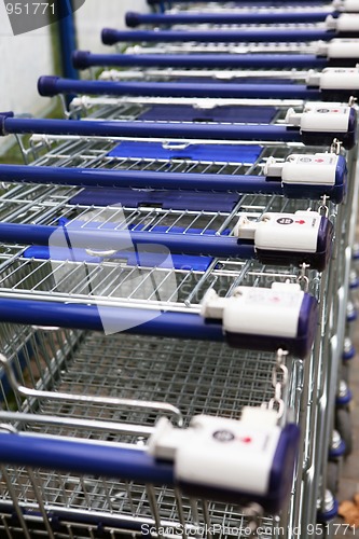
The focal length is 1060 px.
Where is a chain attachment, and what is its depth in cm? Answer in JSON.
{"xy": [279, 383], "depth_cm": 103.5}
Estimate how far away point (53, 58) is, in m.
1.875
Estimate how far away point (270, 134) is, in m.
1.388
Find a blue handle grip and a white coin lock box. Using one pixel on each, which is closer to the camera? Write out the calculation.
Blue handle grip: at (174, 90), depth ≈ 162.1 cm
White coin lock box: at (231, 457), depth ≈ 88.6 cm
Comparison: 88.6 < 162.1
Answer: white coin lock box
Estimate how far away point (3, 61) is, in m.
1.633
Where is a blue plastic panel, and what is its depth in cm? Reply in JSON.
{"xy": [123, 257], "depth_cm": 127.9}
